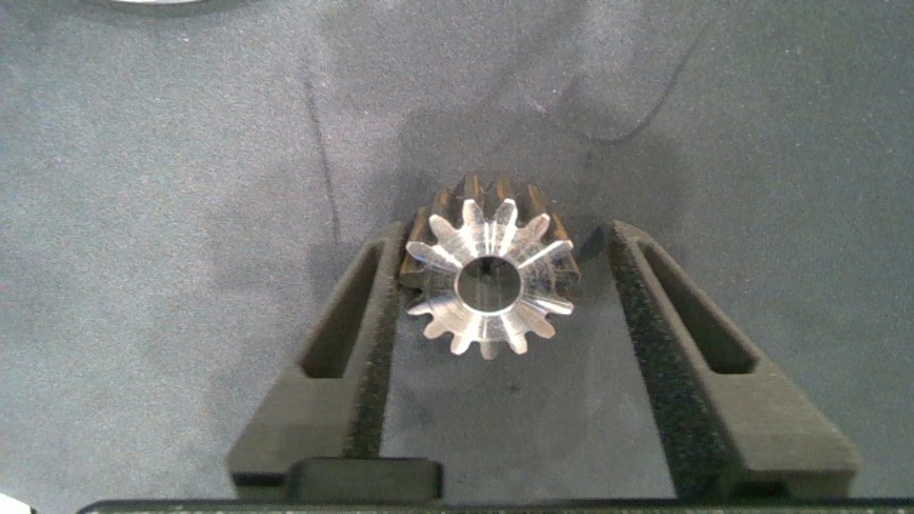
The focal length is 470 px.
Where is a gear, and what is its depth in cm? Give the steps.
Pixel: (490, 269)
Endpoints: (407, 252), (575, 284)
Apparent size = sqrt((575 - 407)^2 + (284 - 252)^2) = 171 px
Physical size ≈ 4.1 cm
Depth = focal length * physical size / apparent size = 470 * 4.1 / 171 = 11.3 cm
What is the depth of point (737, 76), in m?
0.112
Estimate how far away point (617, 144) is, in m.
0.120
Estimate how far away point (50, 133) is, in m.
0.122
